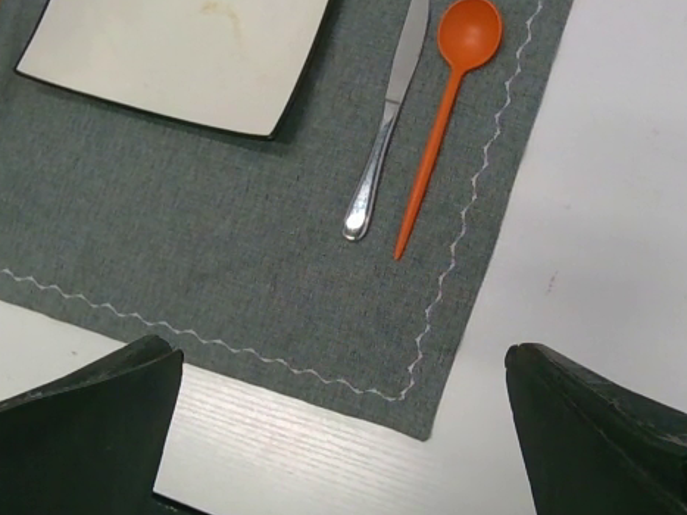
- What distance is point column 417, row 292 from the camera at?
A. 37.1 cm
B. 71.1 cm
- A. 37.1 cm
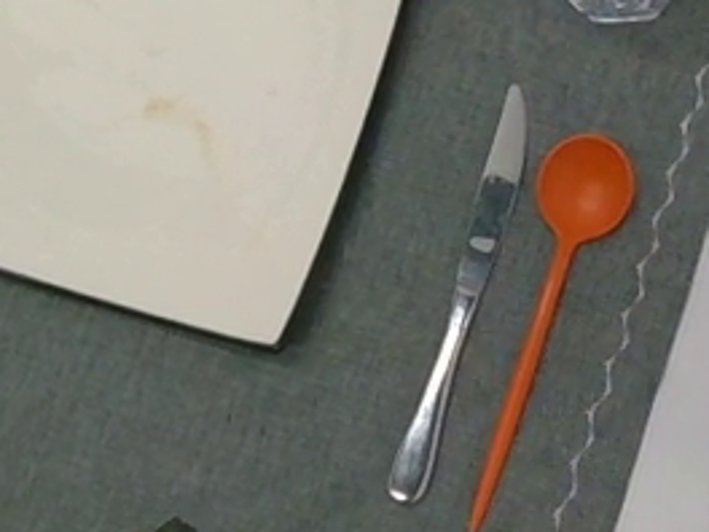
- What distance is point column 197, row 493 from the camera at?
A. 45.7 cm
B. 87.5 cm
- A. 45.7 cm
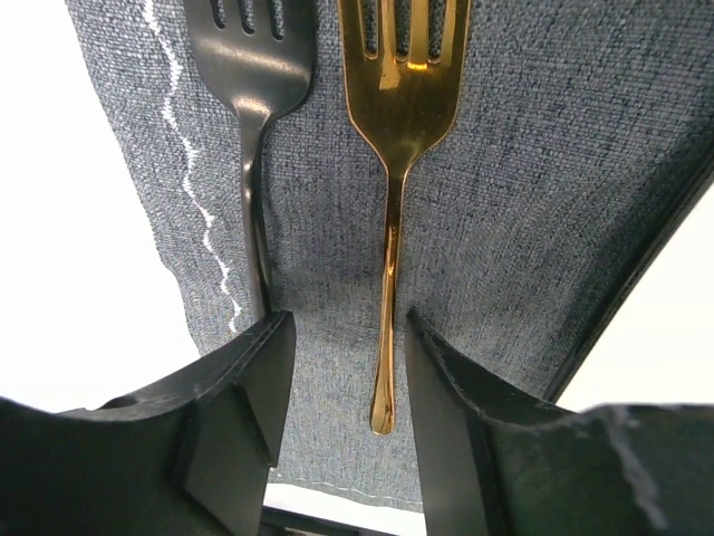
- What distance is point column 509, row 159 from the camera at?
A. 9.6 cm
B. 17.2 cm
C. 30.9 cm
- A. 9.6 cm
